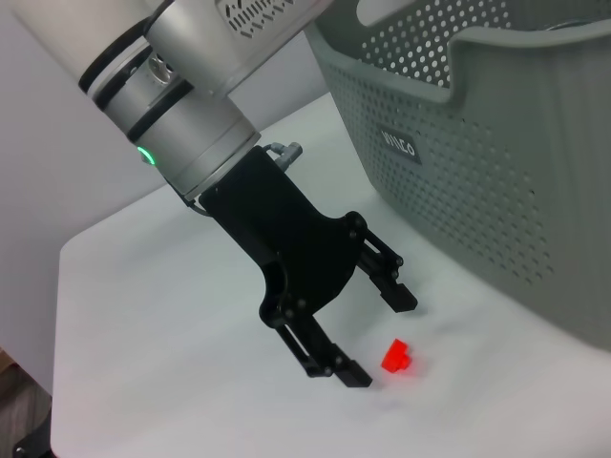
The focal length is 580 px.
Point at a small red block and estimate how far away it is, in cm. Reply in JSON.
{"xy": [400, 358], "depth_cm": 36.8}
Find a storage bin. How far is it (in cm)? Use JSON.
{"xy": [496, 191], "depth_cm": 30.9}
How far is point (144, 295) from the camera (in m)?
0.585
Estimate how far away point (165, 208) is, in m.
0.731
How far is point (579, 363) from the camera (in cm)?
32.8
